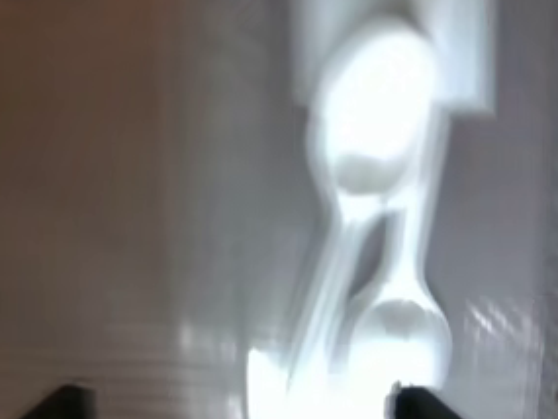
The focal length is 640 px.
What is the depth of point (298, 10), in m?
0.217
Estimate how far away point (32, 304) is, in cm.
24.5
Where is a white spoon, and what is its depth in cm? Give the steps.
Pixel: (374, 94)
Endpoints: (310, 386), (392, 19)
Size in the image = sqrt((392 - 310)^2 + (386 - 19)^2) = 376 px
Actual size ≈ 13.8 cm
Distance = focal length * actual size / size in the image = 640 * 13.8 / 376 = 23.5 cm
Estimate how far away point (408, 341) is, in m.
0.239
